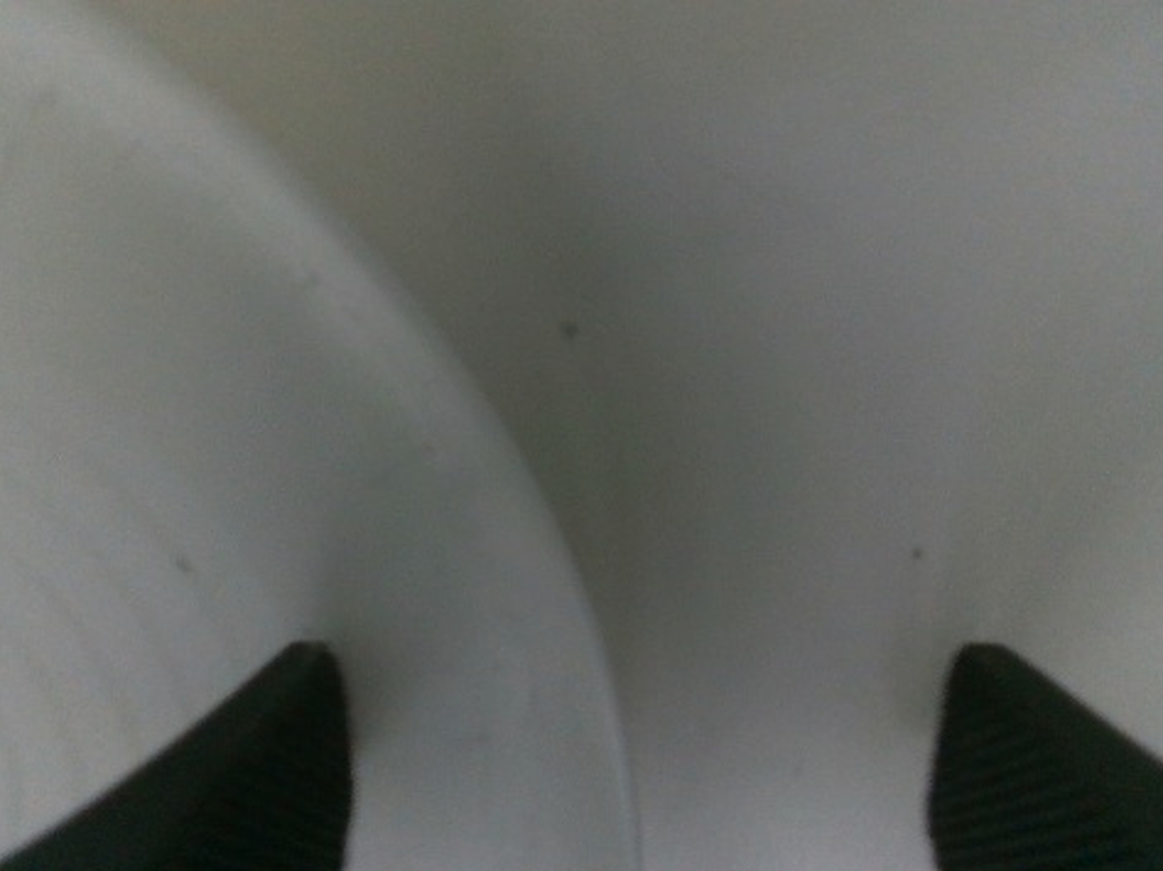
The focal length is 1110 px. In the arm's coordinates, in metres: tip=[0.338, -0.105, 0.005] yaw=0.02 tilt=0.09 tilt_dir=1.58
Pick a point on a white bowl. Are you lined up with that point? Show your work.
White bowl: pixel (116, 541)
Where the gripper would land: (628, 710)
Offset right in the picture ≈ -0.057 m
Offset up in the picture ≈ 0.021 m
Picture right, in the arm's axes = (cos(yaw), sin(yaw)) = (cos(0.02), sin(0.02)) = (1.000, 0.020)
Picture up, in the arm's axes = (-sin(yaw), cos(yaw)) = (-0.020, 1.000)
Move = offset right × picture right + offset up × picture up = -0.057 × (1.000, 0.020) + 0.021 × (-0.020, 1.000) = (-0.057, 0.020) m
Target = tip + move = (0.338, -0.105) + (-0.057, 0.020) = (0.281, -0.085) m
Length of the move = √((-0.057)² + 0.020²) = 0.060 m
Lined up (within 0.02 m)? 0.060 ≥ 0.02, so no
